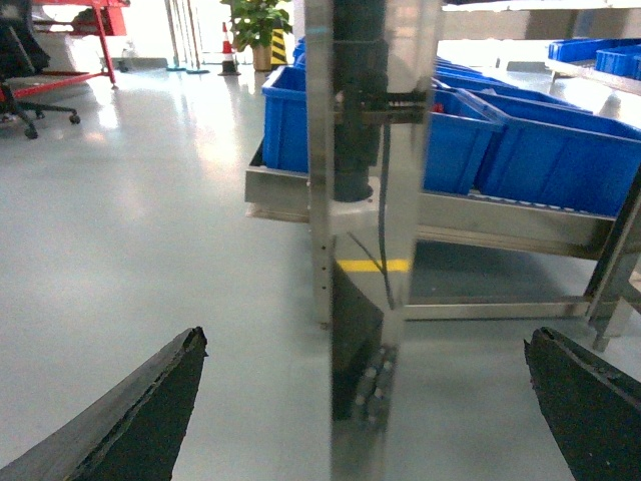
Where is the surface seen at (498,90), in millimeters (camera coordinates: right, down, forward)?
(628, -582, 1475)

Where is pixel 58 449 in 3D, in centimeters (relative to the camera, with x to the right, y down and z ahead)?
(-4.2, 3.2, 6.2)

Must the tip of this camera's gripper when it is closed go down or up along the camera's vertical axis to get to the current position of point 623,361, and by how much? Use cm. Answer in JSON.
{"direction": "down", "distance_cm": 22.7}

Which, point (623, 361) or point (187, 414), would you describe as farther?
point (623, 361)

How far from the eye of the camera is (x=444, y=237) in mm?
876

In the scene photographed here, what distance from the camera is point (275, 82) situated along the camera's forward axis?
2.812ft

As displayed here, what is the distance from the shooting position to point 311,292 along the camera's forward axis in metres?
1.045

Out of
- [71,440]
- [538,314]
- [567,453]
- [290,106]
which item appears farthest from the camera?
[538,314]

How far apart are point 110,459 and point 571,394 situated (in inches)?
3.50

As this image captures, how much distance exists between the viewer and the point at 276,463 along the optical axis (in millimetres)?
650

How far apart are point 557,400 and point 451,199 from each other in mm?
776

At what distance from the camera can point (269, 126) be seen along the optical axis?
808 millimetres

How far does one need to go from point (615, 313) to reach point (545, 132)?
39.9cm

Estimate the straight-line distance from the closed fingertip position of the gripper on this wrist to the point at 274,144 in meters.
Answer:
0.766

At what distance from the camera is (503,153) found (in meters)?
0.835

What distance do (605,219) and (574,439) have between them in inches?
37.42

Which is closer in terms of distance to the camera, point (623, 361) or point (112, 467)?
point (112, 467)

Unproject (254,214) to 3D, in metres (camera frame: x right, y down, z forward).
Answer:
(-0.156, -0.070, 0.853)

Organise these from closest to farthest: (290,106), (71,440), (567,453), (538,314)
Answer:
(71,440)
(567,453)
(290,106)
(538,314)

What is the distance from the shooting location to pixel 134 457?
7.1 cm

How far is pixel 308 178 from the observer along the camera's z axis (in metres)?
0.743

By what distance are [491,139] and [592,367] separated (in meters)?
0.859

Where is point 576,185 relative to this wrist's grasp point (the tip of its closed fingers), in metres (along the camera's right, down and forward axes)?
(0.540, -0.160, 0.781)

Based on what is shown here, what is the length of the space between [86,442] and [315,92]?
0.646 metres

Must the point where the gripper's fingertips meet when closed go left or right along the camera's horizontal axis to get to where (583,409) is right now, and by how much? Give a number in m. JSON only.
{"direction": "right", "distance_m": 0.043}

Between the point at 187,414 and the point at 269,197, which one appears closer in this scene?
the point at 187,414

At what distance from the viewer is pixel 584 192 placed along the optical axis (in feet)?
2.928
